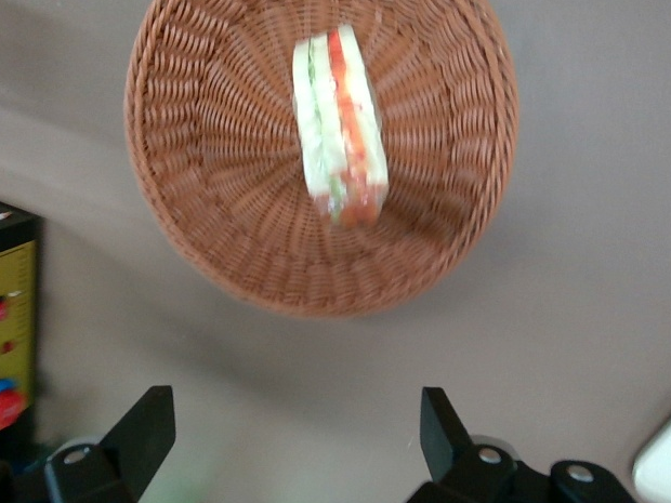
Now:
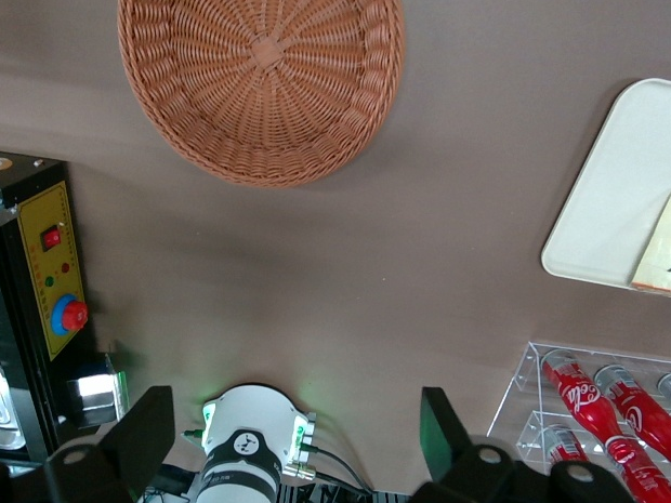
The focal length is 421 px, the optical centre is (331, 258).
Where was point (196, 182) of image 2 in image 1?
[194, 276]
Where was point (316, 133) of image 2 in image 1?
[361, 253]
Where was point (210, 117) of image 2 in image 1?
[227, 205]
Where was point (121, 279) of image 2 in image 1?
[80, 366]
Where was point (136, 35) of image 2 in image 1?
[150, 91]
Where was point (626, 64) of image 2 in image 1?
out of view
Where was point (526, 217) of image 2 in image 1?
[624, 415]
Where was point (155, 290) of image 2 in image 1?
[118, 388]
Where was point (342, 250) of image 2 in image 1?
[363, 397]
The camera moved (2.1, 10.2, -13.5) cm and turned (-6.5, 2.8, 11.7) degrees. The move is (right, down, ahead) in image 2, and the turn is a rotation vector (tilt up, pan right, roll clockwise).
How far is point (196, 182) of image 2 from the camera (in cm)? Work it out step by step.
In image 1: (194, 276)
Lens distortion: small
Corrected for the turn = (194, 276) rotated by (6.5, -2.8, -11.7) degrees = (173, 258)
Disparity in y = 258 - 182 = 76 px
Pixels from centre = 258 - 258 = 0 px
Depth = (focal length * move down - pixels from centre * move ahead) / disparity = (421 * 10.2 - 0 * (-13.5)) / 76 = (4294.2 - 0) / 76 = 4294.2 / 76 = 56.5 cm
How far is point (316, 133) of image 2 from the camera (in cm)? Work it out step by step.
In image 1: (361, 253)
Lens distortion: small
Corrected for the turn = (361, 253) rotated by (6.5, -2.8, -11.7) degrees = (334, 201)
Disparity in y = 201 - 133 = 68 px
Pixels from centre = 201 - 258 = -57 px
Depth = (focal length * move down - pixels from centre * move ahead) / disparity = (421 * 10.2 - (-57) * (-13.5)) / 68 = (4294.2 - 769.5) / 68 = 3524.7 / 68 = 51.8 cm
